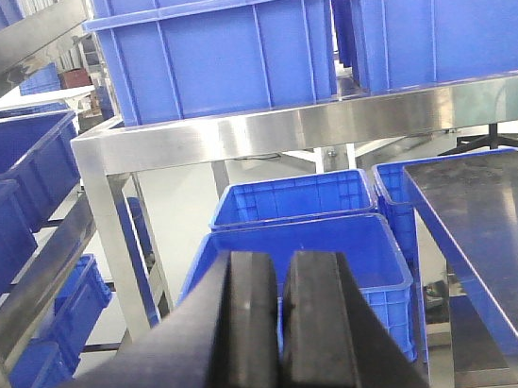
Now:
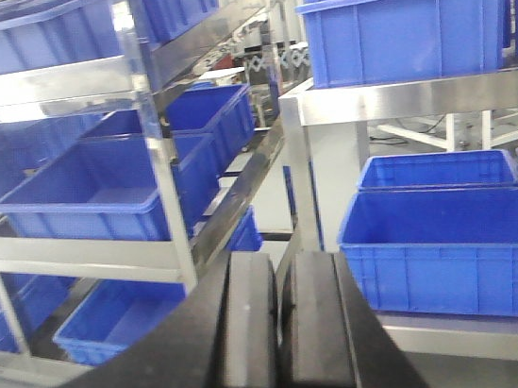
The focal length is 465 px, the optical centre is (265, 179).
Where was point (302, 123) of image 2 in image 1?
[105, 171]
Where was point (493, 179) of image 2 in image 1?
[353, 201]
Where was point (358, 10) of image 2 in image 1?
[162, 28]
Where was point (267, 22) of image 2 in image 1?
[91, 38]
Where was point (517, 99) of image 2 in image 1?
[356, 132]
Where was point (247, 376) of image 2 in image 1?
moved
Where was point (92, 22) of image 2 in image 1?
out of view
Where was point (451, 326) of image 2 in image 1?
out of view
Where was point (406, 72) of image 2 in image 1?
[230, 103]
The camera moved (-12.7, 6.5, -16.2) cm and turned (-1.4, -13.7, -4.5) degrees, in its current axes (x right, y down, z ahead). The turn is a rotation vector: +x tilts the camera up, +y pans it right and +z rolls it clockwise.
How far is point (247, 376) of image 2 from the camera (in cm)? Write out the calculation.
In image 1: it moved, so can't triangulate
Estimated depth ≈ 7.5 cm
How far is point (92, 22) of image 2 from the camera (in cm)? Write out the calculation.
In image 1: out of view, so can't triangulate
Estimated depth ≈ 99.6 cm
